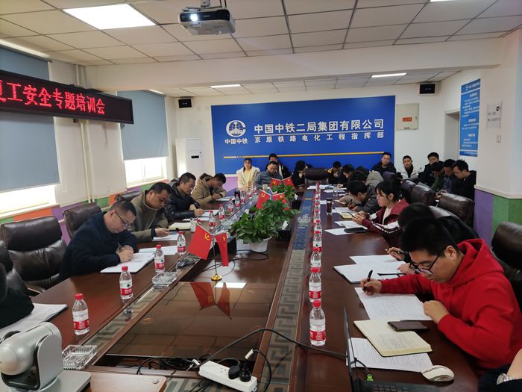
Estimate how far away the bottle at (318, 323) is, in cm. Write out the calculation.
Edges: (316, 299), (318, 346)
Real size ≈ 20.0 cm
Size in pixels = √((318 - 316)² + (346 - 299)²) = 47 px
Focal length ≈ 380 px
Depth = focal length × real size / size in pixels = 380 × 20.0 / 47 = 161.7 cm
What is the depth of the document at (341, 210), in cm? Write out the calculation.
Edges: (332, 210), (350, 211)
Real size ≈ 22.4 cm
Size in pixels = √((350 - 332)² + (211 - 210)²) = 18 px
Depth = focal length × real size / size in pixels = 380 × 22.4 / 18 = 472.9 cm
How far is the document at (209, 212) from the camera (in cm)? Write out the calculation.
Edges: (202, 214), (218, 213)
Real size ≈ 21.4 cm
Size in pixels = √((218 - 202)² + (214 - 213)²) = 16 px
Depth = focal length × real size / size in pixels = 380 × 21.4 / 16 = 508.2 cm
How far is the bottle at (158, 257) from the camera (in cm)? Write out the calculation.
Edges: (158, 244), (160, 274)
Real size ≈ 20.9 cm
Size in pixels = √((160 - 158)² + (274 - 244)²) = 30 px
Depth = focal length × real size / size in pixels = 380 × 20.9 / 30 = 264.7 cm
